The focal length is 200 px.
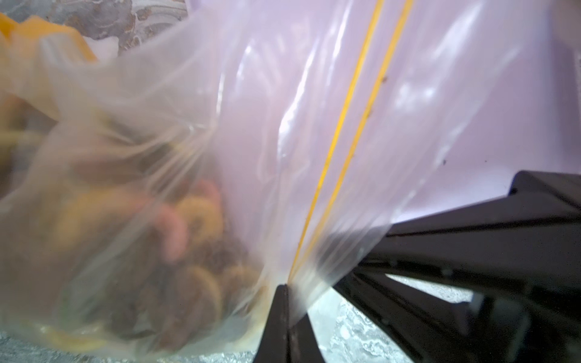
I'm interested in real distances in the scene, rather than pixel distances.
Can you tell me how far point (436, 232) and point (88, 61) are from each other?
0.668 feet

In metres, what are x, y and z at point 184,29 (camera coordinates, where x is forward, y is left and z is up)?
(0.131, 0.067, 0.090)

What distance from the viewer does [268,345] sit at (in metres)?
0.062

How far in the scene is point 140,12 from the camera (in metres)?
0.130

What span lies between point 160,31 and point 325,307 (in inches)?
8.30

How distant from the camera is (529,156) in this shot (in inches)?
6.32

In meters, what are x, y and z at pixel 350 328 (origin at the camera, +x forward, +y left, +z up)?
(0.154, -0.048, -0.106)

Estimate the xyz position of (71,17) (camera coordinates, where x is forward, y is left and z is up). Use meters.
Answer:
(0.126, 0.134, 0.094)

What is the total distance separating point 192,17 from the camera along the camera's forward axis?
13.2cm

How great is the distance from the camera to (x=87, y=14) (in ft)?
0.415

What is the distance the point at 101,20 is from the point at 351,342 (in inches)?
10.58

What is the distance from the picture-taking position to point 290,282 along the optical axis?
0.365 feet

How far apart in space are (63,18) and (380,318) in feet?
0.762

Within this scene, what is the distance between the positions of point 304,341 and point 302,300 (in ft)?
0.091

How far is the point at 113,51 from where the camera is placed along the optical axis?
12.9 cm

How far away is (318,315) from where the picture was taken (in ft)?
0.494

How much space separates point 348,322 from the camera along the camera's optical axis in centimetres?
15.4
